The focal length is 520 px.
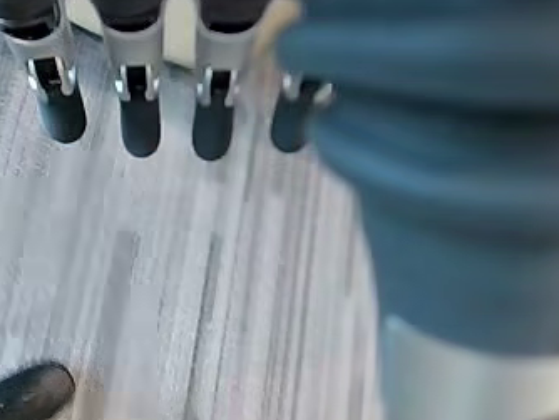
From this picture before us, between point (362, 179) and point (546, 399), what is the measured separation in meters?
0.040

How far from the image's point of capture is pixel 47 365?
1.786 feet

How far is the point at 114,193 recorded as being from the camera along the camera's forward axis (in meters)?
0.620

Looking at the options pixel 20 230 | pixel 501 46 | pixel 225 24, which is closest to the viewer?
pixel 501 46

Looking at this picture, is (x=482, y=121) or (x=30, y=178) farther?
(x=30, y=178)

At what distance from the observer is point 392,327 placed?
0.269ft

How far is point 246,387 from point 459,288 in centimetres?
60.9

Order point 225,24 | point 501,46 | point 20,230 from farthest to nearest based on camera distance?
point 20,230
point 225,24
point 501,46

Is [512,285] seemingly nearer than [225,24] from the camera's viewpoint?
Yes

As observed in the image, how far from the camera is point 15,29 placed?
0.419 ft

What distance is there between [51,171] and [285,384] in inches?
15.30

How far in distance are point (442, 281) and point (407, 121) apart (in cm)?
2.2

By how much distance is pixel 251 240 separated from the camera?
0.679 m

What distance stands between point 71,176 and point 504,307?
0.605 m

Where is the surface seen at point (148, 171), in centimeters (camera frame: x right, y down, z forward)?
(-16.5, -4.8, 64.3)

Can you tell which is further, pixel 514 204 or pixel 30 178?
pixel 30 178

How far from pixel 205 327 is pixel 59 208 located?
0.740 feet

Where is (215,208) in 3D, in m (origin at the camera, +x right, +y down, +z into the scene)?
(-0.084, -0.002, 0.669)

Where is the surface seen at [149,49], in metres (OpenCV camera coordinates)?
(-0.042, -0.052, 0.170)

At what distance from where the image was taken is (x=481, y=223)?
0.062m

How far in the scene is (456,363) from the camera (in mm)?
76

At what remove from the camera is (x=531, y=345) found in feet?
0.230

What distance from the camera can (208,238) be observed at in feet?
2.155
